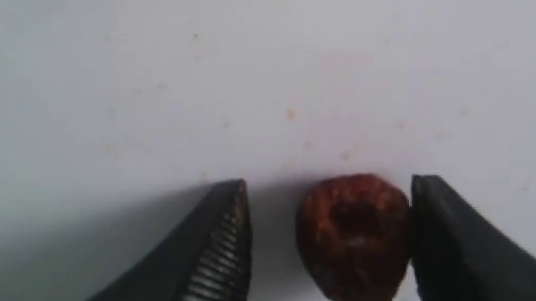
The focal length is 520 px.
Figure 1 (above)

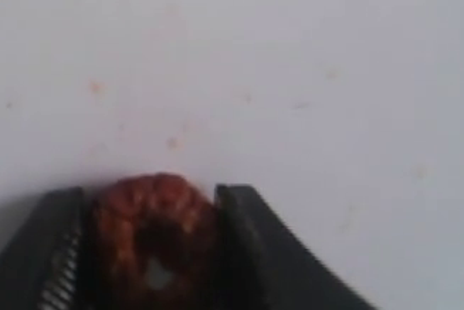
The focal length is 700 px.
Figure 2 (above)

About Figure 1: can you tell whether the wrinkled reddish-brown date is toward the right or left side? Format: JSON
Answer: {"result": "right"}
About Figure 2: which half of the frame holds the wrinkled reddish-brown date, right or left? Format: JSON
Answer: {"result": "left"}
